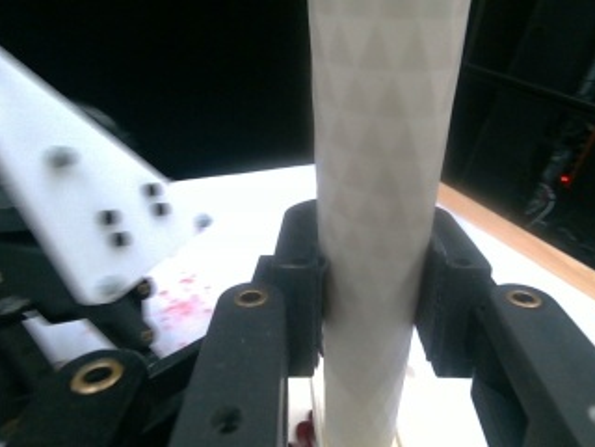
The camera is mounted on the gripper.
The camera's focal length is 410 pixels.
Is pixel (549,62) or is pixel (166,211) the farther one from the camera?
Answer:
pixel (549,62)
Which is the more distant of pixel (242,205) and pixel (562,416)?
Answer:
pixel (242,205)
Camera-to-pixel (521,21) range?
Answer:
125.1 cm
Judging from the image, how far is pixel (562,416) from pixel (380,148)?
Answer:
4.5 cm
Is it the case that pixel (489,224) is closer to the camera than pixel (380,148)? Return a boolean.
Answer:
false
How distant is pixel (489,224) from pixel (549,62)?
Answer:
122.5 cm
